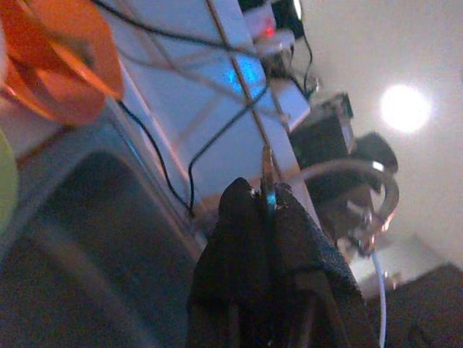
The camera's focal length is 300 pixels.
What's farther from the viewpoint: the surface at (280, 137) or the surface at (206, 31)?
the surface at (280, 137)
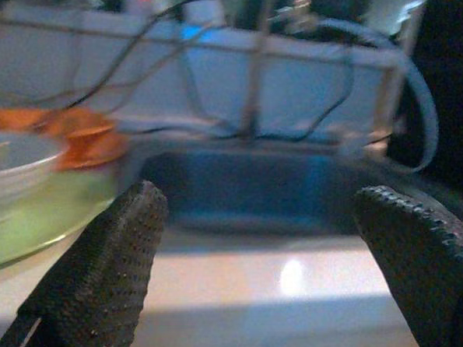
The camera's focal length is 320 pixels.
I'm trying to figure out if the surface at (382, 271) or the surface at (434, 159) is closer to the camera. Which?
the surface at (382, 271)
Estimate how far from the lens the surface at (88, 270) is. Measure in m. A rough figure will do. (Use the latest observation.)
0.06 meters
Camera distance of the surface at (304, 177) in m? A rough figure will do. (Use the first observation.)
0.50 meters
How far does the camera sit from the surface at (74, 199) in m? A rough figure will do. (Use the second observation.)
0.35 meters
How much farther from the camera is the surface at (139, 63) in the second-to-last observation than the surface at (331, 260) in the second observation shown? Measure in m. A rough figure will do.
0.14 meters
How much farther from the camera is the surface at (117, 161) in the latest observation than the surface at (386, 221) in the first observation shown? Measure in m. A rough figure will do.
0.15 meters
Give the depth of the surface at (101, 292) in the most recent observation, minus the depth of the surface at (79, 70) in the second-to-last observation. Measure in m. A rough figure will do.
-0.17 meters
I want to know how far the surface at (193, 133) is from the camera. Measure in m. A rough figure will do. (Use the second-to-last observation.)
0.50 meters
